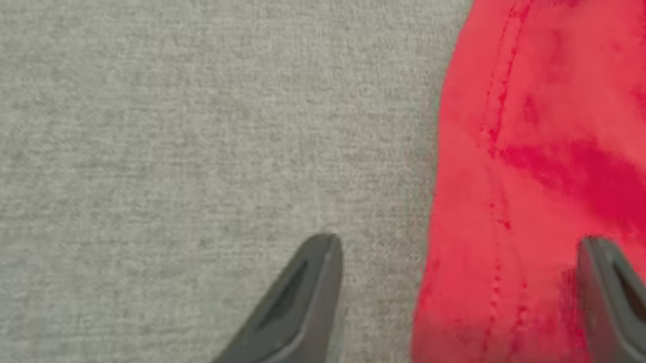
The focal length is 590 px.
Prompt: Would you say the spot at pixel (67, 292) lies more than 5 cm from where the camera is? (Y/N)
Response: Y.

